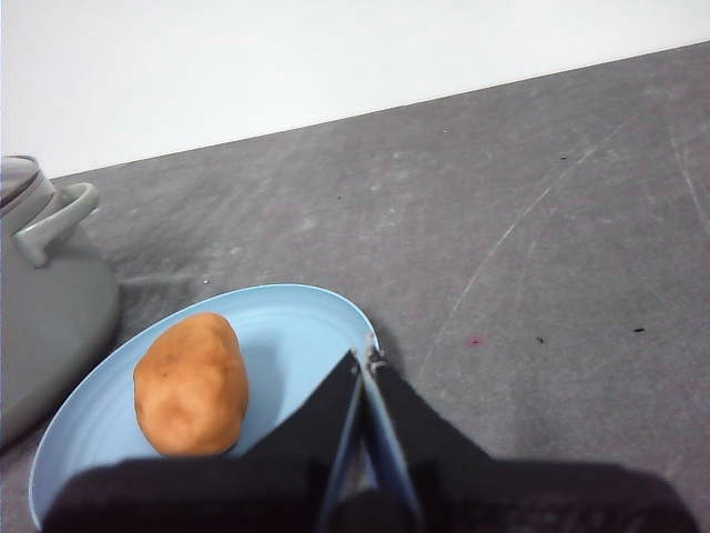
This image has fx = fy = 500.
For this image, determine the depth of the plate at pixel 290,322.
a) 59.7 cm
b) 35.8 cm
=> b) 35.8 cm
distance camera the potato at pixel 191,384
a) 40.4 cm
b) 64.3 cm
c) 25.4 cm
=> c) 25.4 cm
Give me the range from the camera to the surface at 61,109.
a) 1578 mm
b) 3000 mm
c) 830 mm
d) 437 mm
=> c) 830 mm
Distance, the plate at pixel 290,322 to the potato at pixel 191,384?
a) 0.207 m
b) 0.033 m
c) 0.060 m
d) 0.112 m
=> d) 0.112 m
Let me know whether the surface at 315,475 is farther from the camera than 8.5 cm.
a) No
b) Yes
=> a) No
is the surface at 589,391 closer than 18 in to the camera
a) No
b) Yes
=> b) Yes
